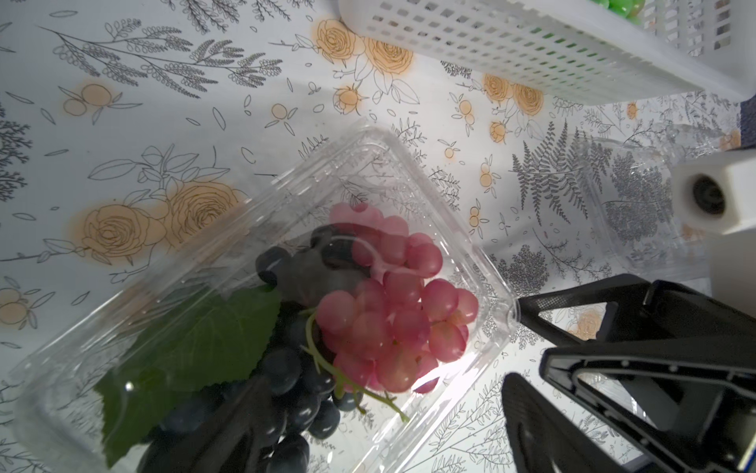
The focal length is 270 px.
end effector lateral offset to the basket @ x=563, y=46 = 0.115 m right
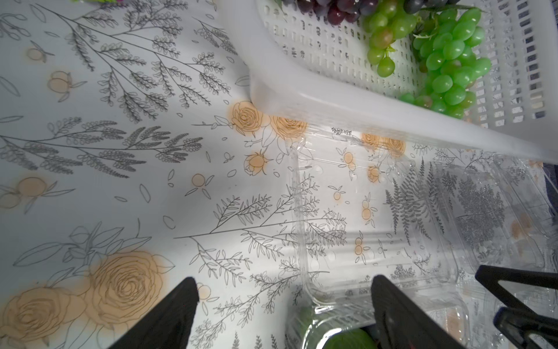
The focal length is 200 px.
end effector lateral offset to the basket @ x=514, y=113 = 0.270 m right
